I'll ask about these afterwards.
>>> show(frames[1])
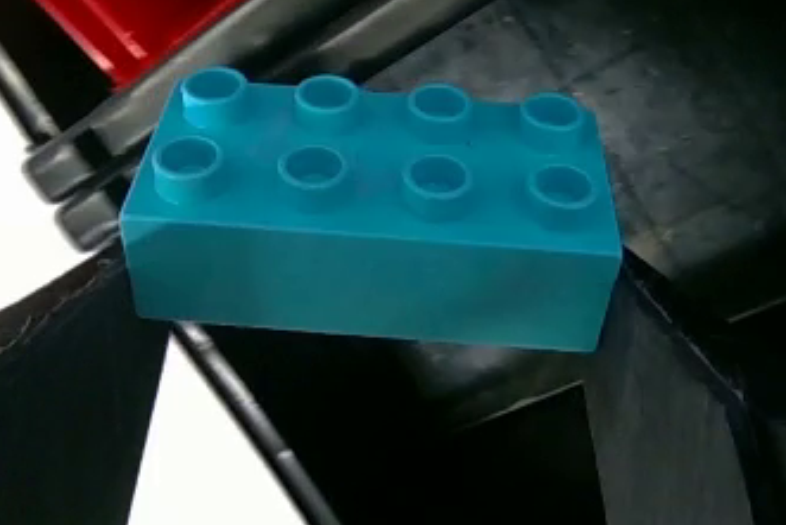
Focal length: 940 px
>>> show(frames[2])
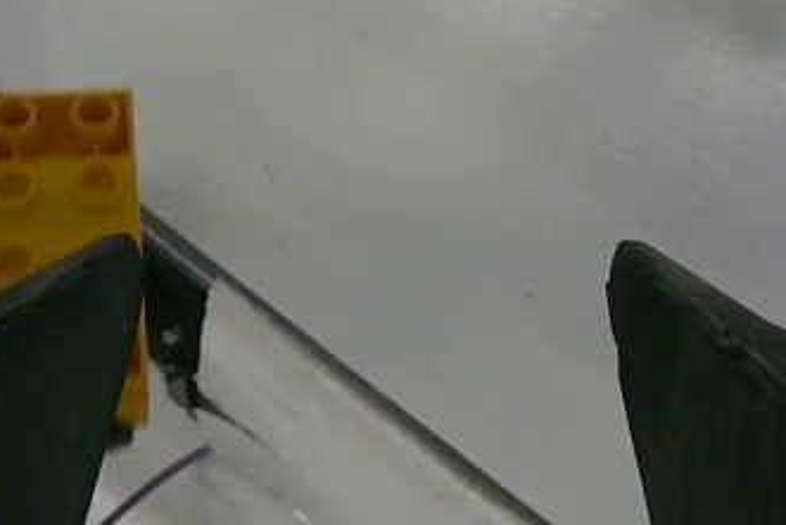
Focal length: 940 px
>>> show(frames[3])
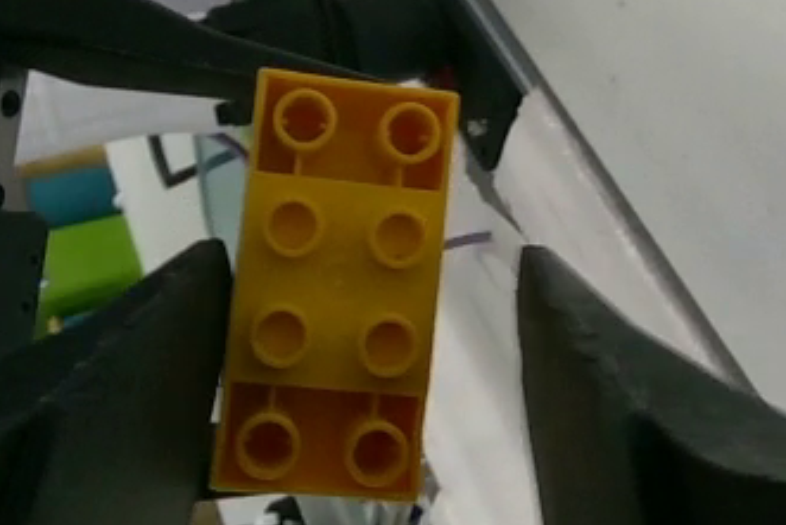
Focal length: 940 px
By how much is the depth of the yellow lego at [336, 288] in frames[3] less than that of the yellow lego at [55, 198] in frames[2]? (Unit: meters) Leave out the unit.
0.044
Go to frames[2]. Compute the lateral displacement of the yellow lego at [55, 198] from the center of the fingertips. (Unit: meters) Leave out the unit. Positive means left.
+0.064
